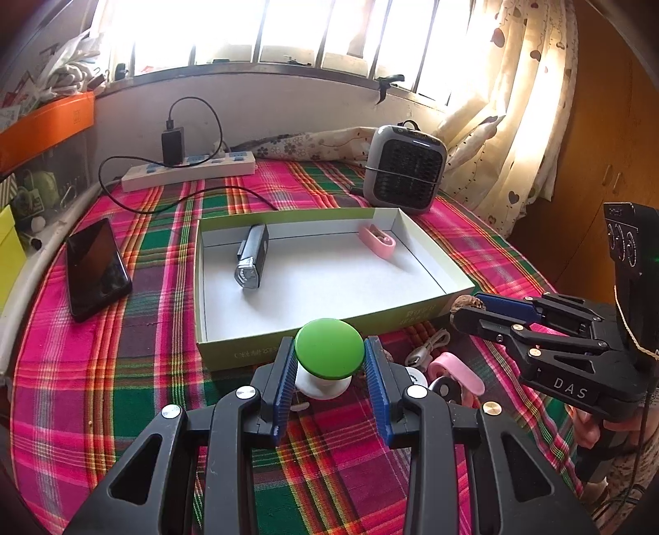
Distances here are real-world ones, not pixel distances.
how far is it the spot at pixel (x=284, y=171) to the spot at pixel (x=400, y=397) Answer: Approximately 0.456 m
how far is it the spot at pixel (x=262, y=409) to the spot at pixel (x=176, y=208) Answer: Approximately 0.328 m
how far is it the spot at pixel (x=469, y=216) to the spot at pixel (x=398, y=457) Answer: Approximately 0.480 m
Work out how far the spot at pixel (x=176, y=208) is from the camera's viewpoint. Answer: Approximately 0.297 m
